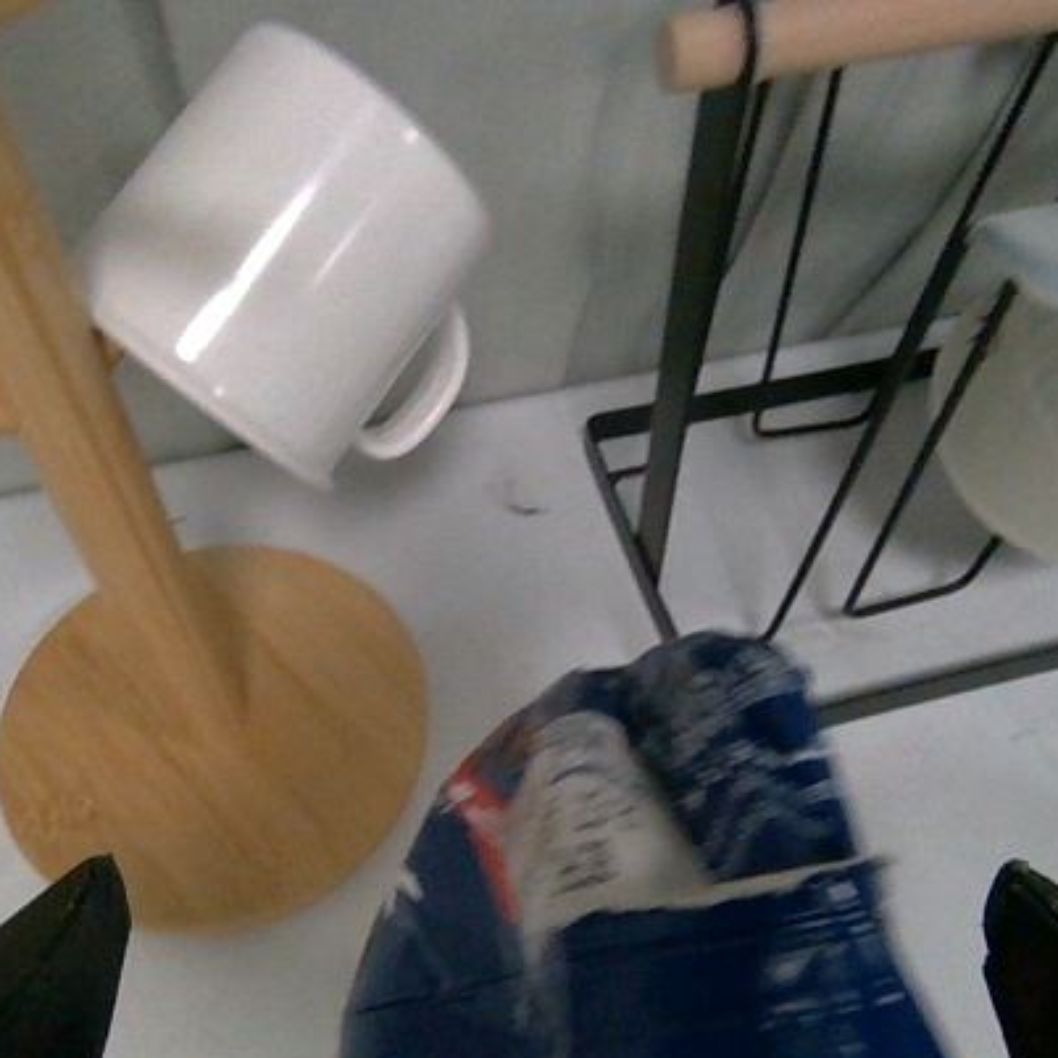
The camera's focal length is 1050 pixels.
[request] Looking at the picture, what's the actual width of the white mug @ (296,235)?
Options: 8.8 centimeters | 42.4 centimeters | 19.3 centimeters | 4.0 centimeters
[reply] 8.8 centimeters
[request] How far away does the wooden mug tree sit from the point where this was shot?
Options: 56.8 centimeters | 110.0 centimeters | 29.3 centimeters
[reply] 29.3 centimeters
